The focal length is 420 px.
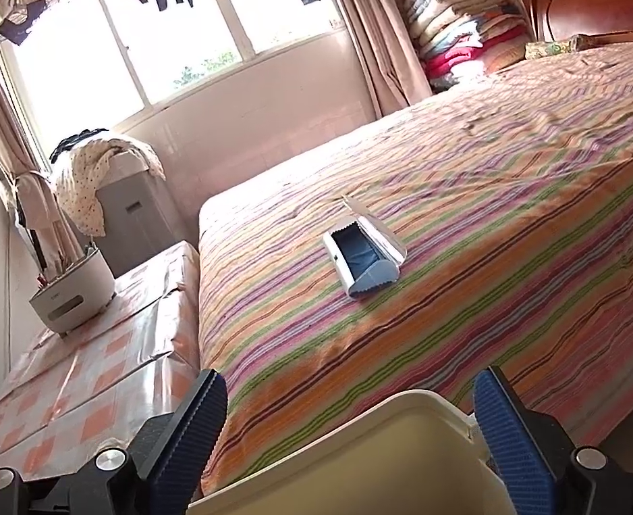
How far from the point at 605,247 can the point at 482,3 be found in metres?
2.36

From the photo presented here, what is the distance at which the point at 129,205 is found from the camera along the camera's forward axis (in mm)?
2061

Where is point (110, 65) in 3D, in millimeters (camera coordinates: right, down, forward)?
(-1402, -1286, 2328)

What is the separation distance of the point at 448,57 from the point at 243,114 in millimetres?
1390

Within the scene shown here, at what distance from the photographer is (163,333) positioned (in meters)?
0.55

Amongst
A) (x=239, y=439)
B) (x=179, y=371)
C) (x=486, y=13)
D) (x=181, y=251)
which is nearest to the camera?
(x=239, y=439)

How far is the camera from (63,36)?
2163mm

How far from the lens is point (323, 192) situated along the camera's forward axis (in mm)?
810

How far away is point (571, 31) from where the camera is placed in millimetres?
1603

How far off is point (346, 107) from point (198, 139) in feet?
3.45

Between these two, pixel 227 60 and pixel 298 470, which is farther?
pixel 227 60

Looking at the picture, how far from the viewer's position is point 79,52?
87.97 inches

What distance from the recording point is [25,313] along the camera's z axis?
1.29m

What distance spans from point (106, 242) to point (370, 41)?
2086mm

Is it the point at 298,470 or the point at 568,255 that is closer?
the point at 298,470

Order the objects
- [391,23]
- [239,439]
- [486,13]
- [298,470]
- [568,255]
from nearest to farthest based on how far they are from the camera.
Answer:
[298,470]
[239,439]
[568,255]
[486,13]
[391,23]

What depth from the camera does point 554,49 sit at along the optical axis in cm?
156.2

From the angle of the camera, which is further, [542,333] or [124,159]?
[124,159]

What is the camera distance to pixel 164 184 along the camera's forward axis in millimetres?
2292

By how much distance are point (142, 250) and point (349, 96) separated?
175.0cm

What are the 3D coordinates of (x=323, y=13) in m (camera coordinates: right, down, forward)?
(0.020, -1.757, 2.635)

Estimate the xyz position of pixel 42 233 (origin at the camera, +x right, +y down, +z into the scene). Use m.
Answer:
(-1.248, -0.118, 1.591)

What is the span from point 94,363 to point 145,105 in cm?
235.5
